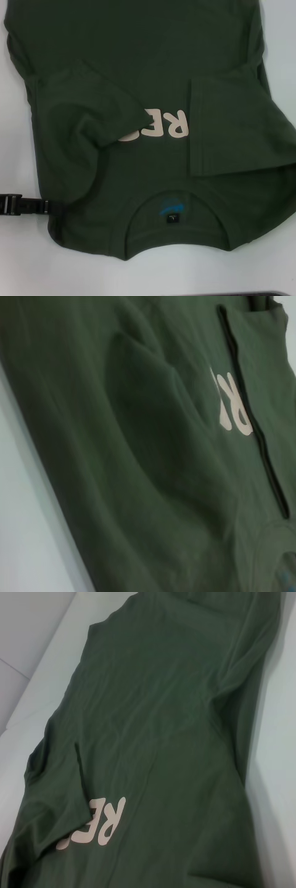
Could you tell me how far apart the letters at (x=234, y=403) and the shirt at (x=176, y=447) really are, in meters? Answer in JSON.
Answer: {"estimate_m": 0.156}
Range to the letters at (x=234, y=403), in meters? Answer in JSON.
Answer: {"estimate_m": 0.367}
Report the depth value at the shirt at (x=176, y=447). (Unit: meters) Answer in JSON.
Answer: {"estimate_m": 0.224}
Give me the range from the camera to point (x=54, y=503). (Unit: meters) Answer in JSON.
Answer: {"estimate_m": 0.172}
Report the depth value at point (x=34, y=469). (Unit: meters) Answer in JSON.
Answer: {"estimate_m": 0.169}
